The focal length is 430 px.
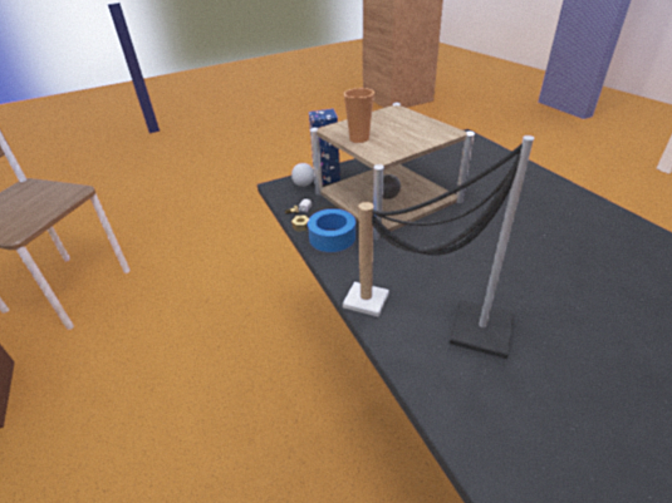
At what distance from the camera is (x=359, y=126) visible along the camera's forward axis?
1015 millimetres

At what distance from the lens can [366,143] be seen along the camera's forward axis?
104.2 cm

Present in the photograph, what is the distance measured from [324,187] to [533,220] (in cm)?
54.9

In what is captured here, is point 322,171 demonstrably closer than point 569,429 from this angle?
No

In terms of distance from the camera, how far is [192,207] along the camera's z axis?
8.256 ft

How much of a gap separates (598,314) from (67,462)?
5.032 feet

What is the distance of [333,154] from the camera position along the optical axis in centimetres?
123.1

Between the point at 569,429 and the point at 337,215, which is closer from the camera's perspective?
the point at 569,429

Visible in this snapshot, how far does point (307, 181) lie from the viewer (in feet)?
4.070

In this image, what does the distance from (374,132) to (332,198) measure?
0.694ft

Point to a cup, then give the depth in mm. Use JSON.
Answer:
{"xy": [358, 113], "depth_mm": 994}

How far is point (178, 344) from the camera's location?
1690mm

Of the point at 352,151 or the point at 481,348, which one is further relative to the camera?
the point at 352,151

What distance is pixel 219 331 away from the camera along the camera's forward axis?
173.5 cm

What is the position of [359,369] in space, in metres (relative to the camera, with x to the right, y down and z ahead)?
(0.085, 0.427, 1.565)

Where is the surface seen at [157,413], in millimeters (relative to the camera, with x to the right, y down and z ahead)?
(-614, 556, 1449)

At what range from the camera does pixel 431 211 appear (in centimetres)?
112.6

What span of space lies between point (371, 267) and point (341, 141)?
389 mm
